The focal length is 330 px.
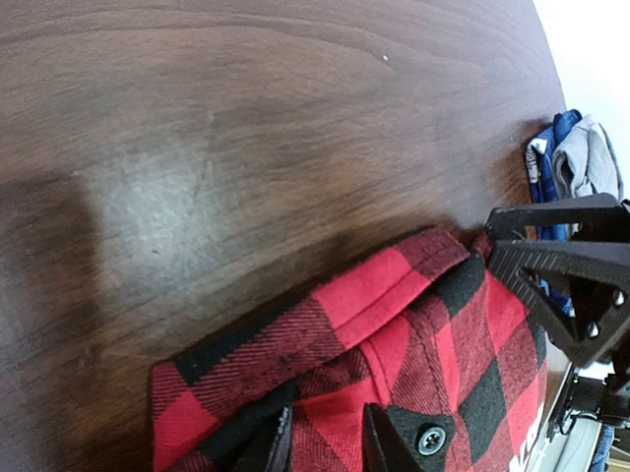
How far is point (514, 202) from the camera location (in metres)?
0.218

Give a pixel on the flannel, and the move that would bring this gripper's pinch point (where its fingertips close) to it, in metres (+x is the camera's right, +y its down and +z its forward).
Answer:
(394, 333), offset (0.021, -0.025, 0.007)

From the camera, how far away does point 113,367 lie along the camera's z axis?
0.226 feet

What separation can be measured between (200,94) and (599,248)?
0.528 feet

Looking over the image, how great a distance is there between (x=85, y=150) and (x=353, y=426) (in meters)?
0.105

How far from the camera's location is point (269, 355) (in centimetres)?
8.4

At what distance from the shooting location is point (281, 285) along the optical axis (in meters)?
0.099

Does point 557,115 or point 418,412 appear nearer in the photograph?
point 418,412

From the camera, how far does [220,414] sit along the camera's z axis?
0.249 ft

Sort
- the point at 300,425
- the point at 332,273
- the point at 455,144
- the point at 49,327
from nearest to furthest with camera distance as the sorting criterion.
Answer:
the point at 49,327 → the point at 300,425 → the point at 332,273 → the point at 455,144

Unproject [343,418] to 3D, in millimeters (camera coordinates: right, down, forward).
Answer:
(6, 51, 88)

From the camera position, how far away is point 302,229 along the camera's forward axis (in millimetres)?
104

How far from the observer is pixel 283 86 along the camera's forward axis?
0.098 m

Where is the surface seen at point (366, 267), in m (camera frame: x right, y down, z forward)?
(0.014, 0.007, 0.104)

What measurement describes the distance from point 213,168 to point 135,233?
27mm

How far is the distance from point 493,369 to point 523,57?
31.9cm

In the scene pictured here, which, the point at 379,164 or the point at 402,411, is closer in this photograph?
the point at 402,411

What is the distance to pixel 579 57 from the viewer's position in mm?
380
